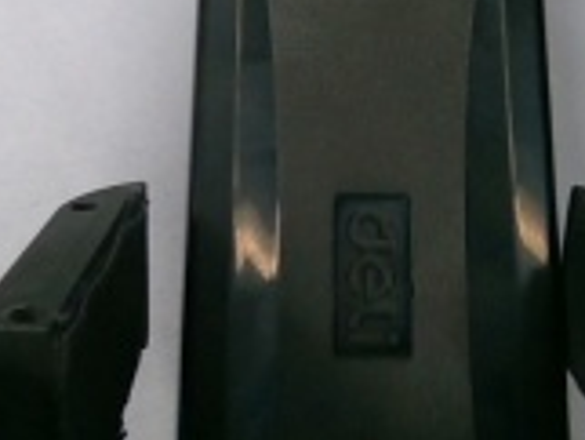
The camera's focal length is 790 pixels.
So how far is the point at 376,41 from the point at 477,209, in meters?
0.021 metres.
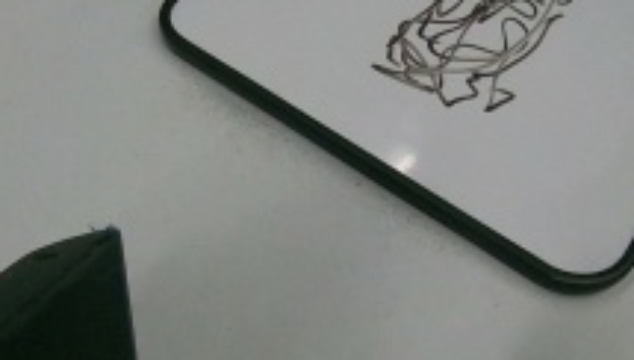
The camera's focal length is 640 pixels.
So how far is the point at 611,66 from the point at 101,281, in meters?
0.184 metres.
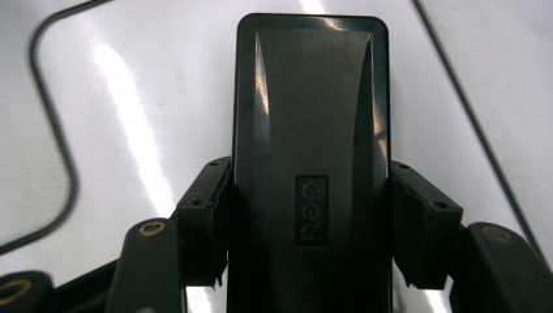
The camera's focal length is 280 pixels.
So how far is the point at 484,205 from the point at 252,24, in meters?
0.116 metres.
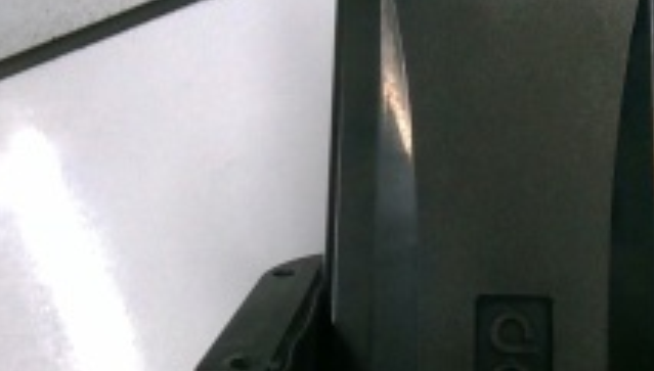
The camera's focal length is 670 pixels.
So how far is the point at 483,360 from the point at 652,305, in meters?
0.021 metres.
